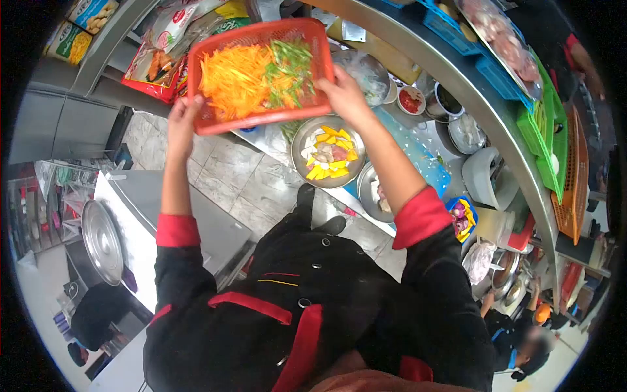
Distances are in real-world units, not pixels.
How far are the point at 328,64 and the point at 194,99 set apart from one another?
0.269 meters

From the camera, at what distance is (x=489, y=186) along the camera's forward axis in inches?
19.76

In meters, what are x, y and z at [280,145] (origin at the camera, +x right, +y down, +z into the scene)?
(-0.116, -0.165, 0.628)

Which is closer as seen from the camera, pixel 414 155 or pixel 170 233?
pixel 170 233

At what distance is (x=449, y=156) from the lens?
662 mm

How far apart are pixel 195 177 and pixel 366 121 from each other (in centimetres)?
157.1

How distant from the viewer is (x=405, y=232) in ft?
1.085

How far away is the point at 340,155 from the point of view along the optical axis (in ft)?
1.919

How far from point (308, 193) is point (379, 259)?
82.6 cm

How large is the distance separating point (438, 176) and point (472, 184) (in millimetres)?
166

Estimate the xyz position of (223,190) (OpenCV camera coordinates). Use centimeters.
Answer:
(-74.4, -5.2, 149.3)

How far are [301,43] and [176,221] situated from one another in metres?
0.462

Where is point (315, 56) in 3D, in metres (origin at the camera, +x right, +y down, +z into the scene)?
(-0.001, -0.308, 0.366)

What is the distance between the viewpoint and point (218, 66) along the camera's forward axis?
33.0cm

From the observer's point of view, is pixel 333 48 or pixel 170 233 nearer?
pixel 170 233

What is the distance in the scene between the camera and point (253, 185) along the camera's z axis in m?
1.472

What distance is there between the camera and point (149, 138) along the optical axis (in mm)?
1385

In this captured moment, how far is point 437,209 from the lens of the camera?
304 mm

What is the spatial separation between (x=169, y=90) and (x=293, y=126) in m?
0.403

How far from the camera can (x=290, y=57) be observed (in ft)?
1.221
